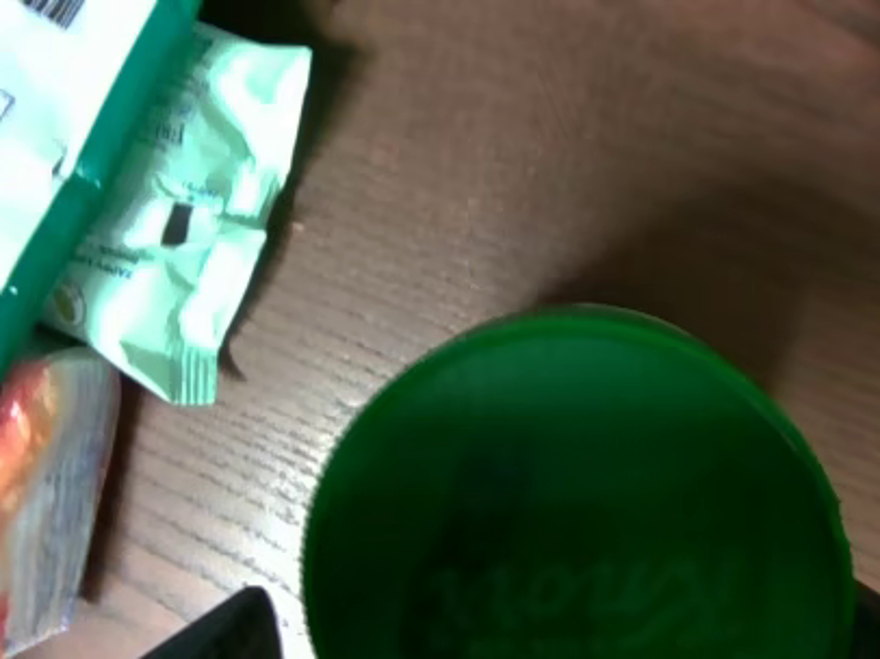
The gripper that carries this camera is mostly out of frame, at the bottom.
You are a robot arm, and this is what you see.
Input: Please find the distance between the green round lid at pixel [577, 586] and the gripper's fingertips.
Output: Around 2.0 cm.
